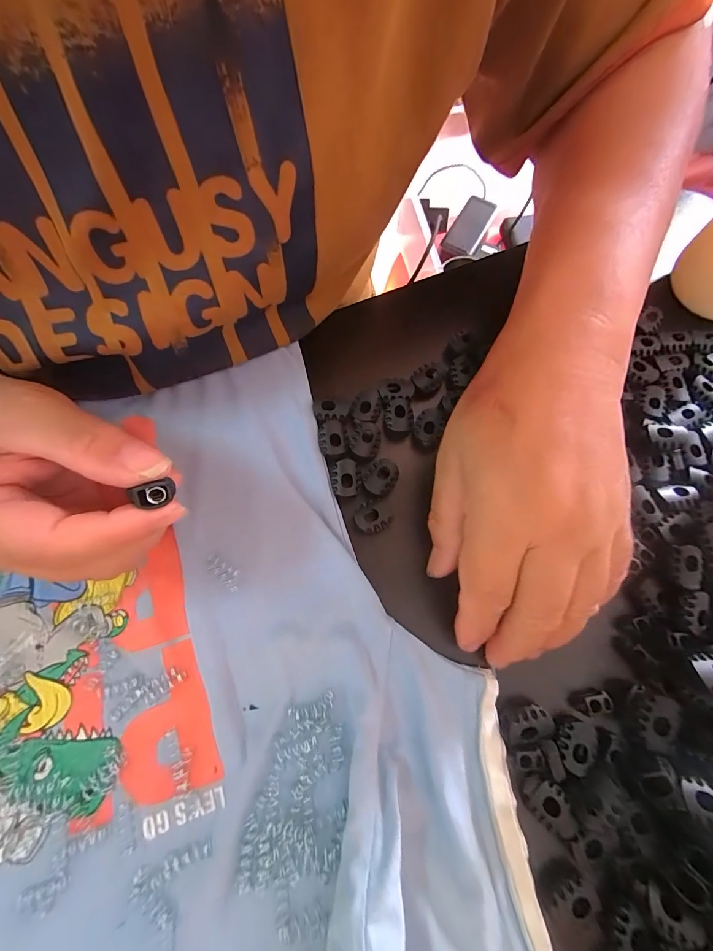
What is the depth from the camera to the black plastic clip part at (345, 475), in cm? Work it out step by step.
Edges: (344, 458), (344, 497)
Physical size across the view ≈ 2.2 cm
Size in pixels = 497 − 458 = 39 px
Focal length ≈ 360 px
Distance from the camera = focal length × physical size / size in pixels = 360 × 2.2 / 39 = 20.3 cm
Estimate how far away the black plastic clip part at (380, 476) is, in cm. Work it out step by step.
Edges: (377, 458), (377, 499)
Physical size across the view ≈ 2.3 cm
Size in pixels = 499 − 458 = 41 px
Distance from the camera = focal length × physical size / size in pixels = 360 × 2.3 / 41 = 20.2 cm
